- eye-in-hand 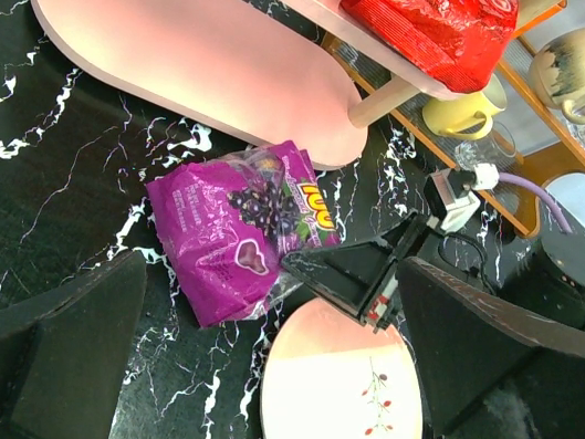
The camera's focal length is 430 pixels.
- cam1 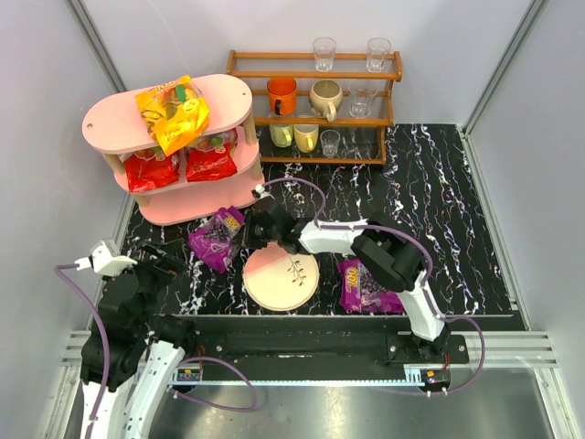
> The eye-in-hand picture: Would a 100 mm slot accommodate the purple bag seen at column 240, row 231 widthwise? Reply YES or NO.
NO.
